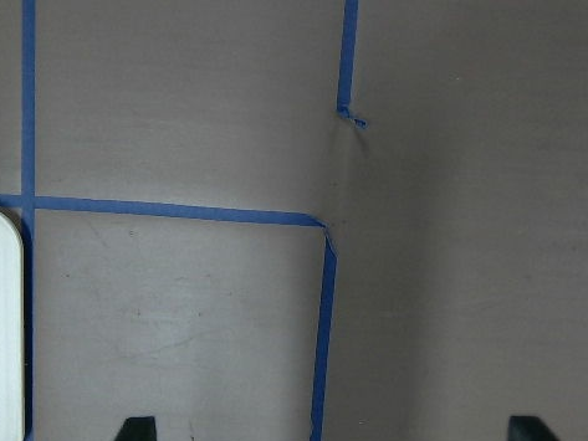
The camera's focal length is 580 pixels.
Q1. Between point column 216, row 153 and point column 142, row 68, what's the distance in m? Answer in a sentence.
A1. As the crow flies, point column 216, row 153 to point column 142, row 68 is 0.084 meters.

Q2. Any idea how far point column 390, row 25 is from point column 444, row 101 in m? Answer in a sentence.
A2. The distance of point column 390, row 25 from point column 444, row 101 is about 0.070 meters.

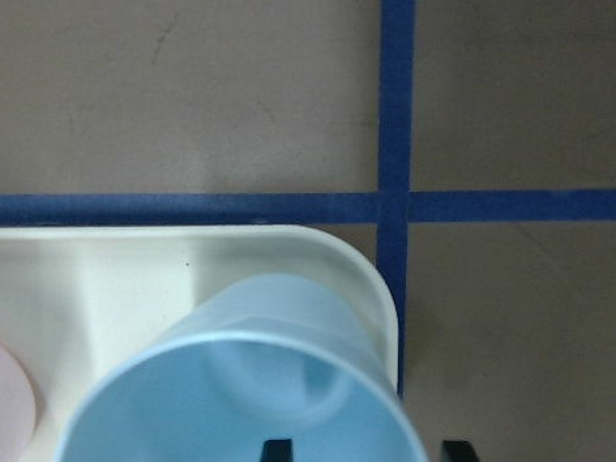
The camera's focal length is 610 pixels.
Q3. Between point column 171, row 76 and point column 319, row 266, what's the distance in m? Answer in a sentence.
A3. As the crow flies, point column 171, row 76 to point column 319, row 266 is 0.073 meters.

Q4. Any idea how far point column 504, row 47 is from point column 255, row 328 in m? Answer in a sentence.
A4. The distance of point column 504, row 47 from point column 255, row 328 is about 0.114 meters.

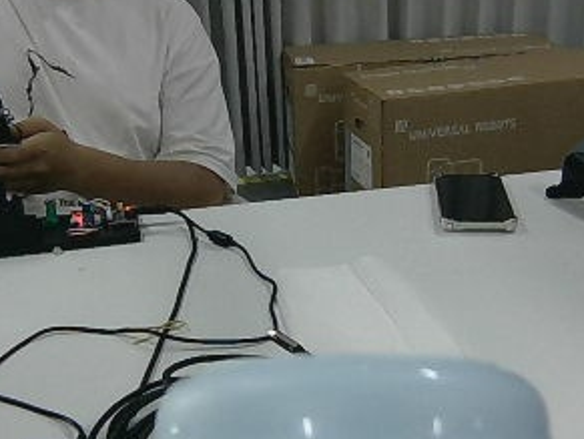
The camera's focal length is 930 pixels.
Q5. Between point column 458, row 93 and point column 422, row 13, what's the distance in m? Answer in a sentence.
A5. As the crow flies, point column 458, row 93 to point column 422, row 13 is 0.869 meters.

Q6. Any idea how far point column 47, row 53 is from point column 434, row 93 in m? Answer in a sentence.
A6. The distance of point column 47, row 53 from point column 434, row 93 is about 1.523 meters.

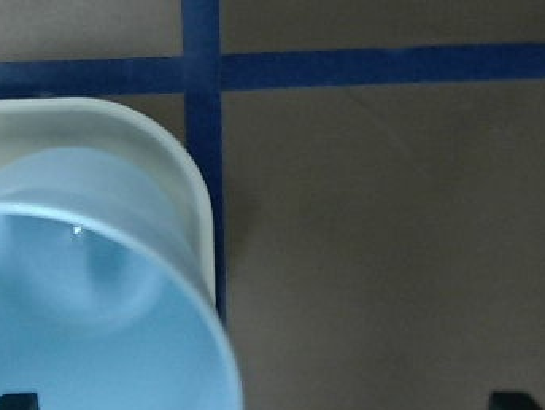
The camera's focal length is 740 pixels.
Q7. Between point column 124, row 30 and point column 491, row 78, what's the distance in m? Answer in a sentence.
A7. As the crow flies, point column 124, row 30 to point column 491, row 78 is 0.100 meters.

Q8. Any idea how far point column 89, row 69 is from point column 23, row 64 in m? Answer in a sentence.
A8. The distance of point column 89, row 69 from point column 23, row 64 is about 0.017 meters.

